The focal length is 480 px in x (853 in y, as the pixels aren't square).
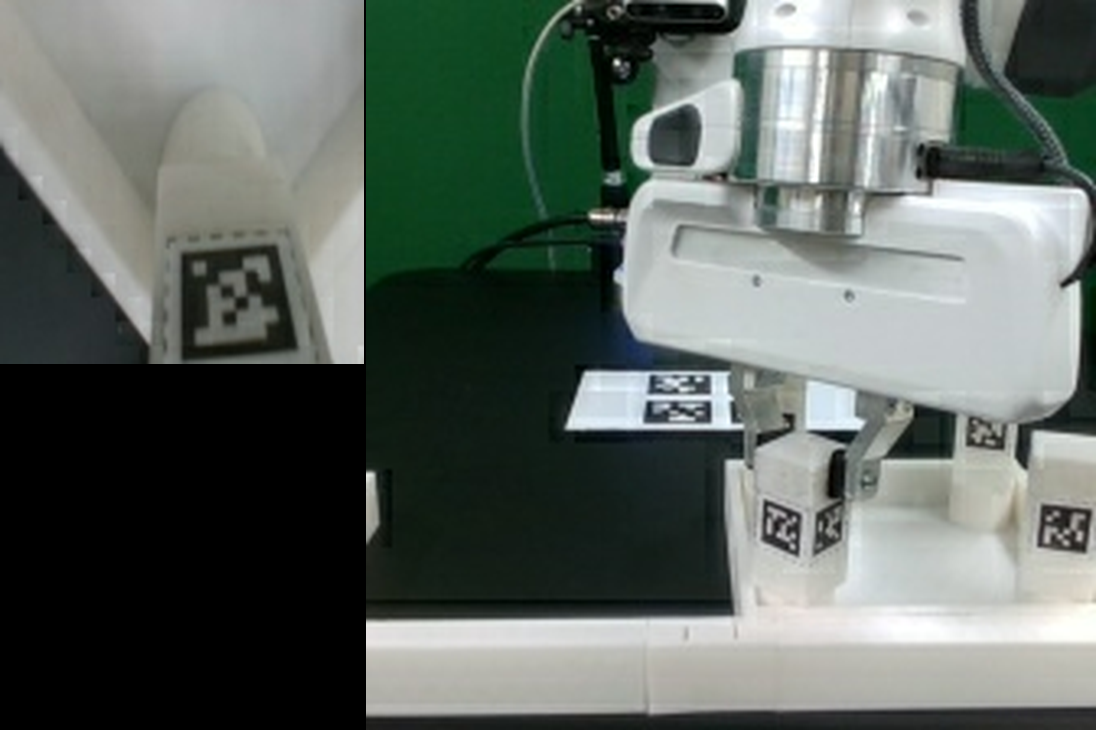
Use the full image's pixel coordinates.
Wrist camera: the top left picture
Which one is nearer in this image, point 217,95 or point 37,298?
point 217,95

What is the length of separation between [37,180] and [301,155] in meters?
0.08

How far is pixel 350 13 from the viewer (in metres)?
0.13

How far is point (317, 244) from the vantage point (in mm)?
125

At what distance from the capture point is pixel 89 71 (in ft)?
0.46

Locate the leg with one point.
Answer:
[238, 286]

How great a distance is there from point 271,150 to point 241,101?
0.01 metres

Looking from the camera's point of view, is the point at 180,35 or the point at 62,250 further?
the point at 62,250

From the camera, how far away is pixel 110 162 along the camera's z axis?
14.4 centimetres

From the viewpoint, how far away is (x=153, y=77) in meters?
0.14

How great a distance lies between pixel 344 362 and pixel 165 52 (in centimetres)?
7.1

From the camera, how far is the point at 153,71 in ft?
0.46

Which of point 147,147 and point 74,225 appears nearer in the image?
point 74,225

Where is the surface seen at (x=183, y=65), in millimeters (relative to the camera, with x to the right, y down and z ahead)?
(0, -19, 139)

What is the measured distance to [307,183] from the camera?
0.14 meters

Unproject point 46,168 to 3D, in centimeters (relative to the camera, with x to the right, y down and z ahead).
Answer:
(-3.3, -0.2, 12.0)

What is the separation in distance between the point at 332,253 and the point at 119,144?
0.06m

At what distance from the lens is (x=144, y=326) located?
0.13m
